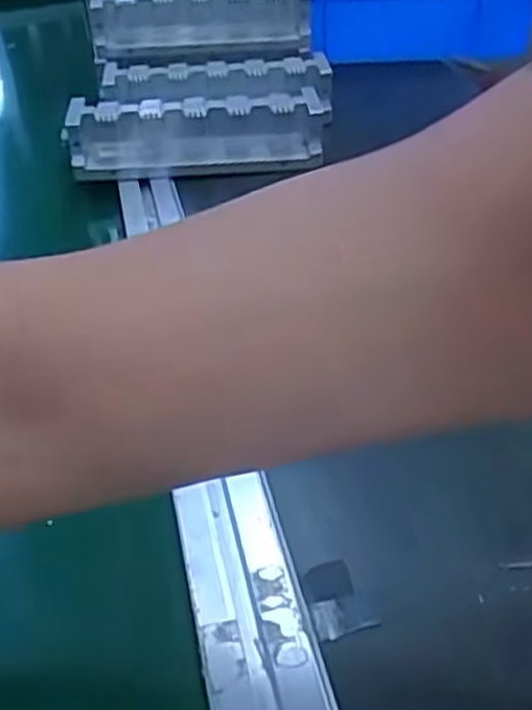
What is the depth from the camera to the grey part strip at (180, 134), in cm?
61.2
